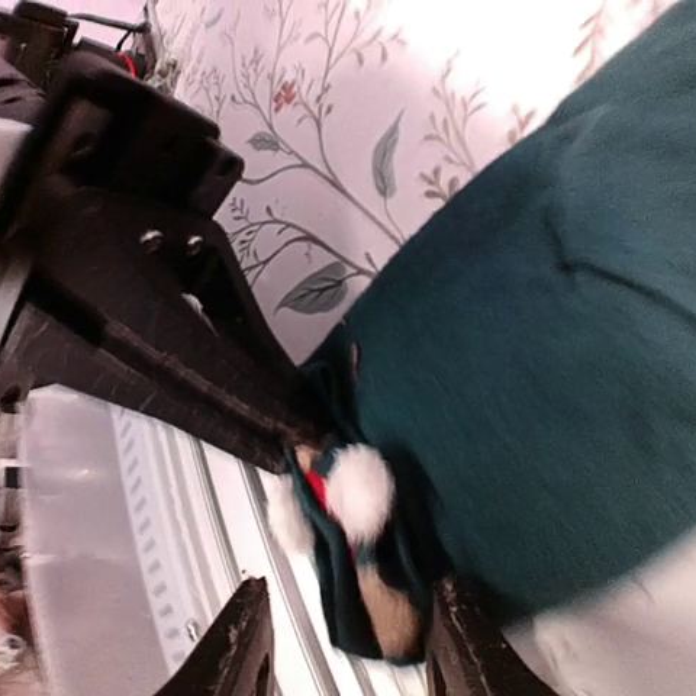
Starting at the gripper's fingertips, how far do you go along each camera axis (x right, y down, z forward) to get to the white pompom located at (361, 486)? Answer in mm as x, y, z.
[2, -23, 5]
